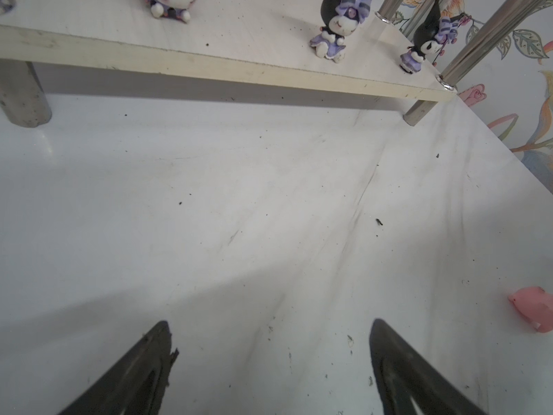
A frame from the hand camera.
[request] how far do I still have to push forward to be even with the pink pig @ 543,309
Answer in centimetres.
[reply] 9.4 cm.
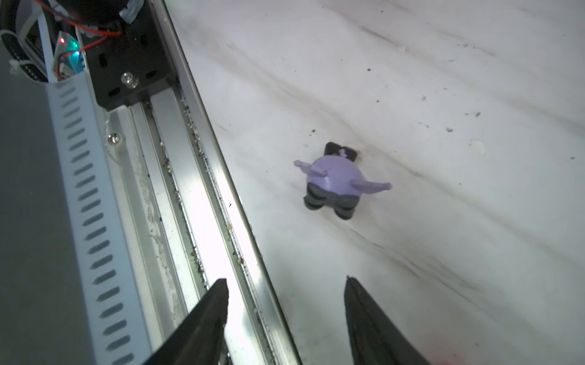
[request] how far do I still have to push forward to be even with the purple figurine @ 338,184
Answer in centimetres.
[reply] 4.0 cm.
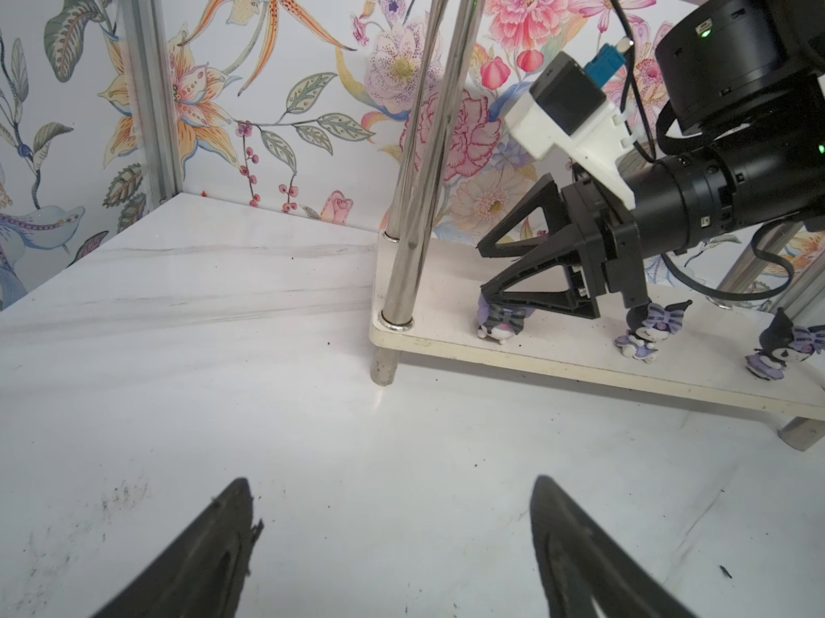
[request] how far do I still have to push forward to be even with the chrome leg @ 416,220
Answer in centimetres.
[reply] 17.8 cm.
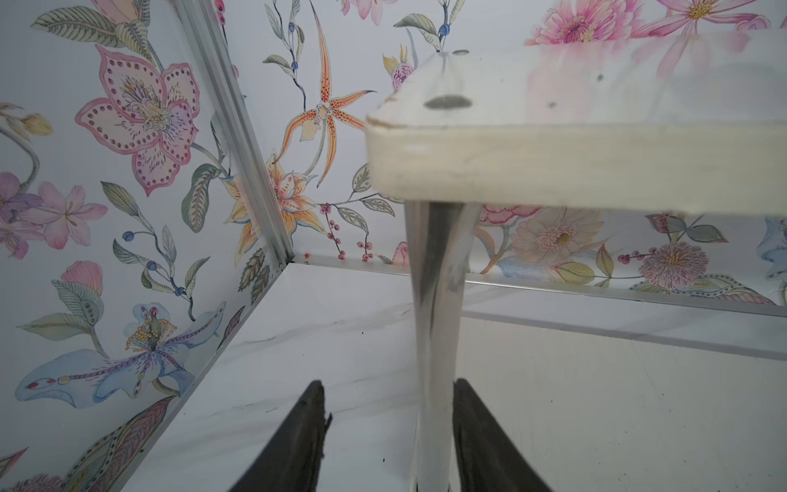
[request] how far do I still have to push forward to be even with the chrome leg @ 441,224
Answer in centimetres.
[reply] 0.8 cm.
